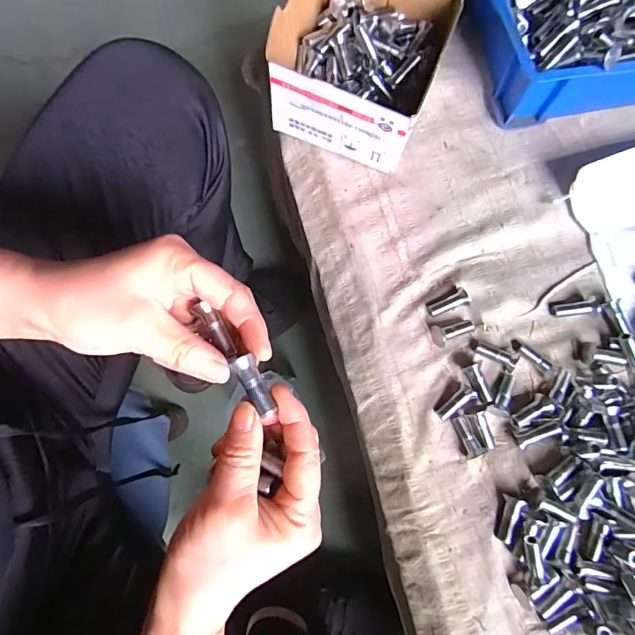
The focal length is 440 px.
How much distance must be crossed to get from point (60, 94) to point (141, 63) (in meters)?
0.070

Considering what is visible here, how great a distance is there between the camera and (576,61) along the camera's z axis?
0.385 meters

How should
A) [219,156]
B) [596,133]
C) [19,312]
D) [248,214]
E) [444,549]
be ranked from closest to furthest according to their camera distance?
1. [19,312]
2. [444,549]
3. [219,156]
4. [596,133]
5. [248,214]

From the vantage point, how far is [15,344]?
14.65 inches

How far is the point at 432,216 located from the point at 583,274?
14.9 centimetres

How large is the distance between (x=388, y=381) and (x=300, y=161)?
23.1cm

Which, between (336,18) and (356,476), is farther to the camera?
(356,476)

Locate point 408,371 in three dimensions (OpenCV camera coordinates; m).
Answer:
(0.079, 0.047, 0.383)

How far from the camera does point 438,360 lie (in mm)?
387

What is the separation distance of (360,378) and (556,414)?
6.56 inches

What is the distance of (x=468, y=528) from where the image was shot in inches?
13.91

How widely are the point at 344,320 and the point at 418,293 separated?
0.073 metres

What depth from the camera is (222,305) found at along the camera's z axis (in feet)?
0.787

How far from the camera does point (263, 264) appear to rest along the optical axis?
2.429ft

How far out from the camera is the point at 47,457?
1.117 feet

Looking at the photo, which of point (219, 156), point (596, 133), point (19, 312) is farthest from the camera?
point (596, 133)

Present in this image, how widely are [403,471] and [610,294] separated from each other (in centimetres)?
24.9

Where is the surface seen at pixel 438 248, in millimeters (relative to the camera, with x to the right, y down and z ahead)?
(113, -64, 413)

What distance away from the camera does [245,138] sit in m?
0.781

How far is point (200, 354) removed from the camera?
0.763 ft

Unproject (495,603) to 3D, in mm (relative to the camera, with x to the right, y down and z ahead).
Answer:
(135, 218, 338)

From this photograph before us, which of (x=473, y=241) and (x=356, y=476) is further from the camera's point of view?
(x=356, y=476)

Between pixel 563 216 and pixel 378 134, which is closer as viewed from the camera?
pixel 378 134
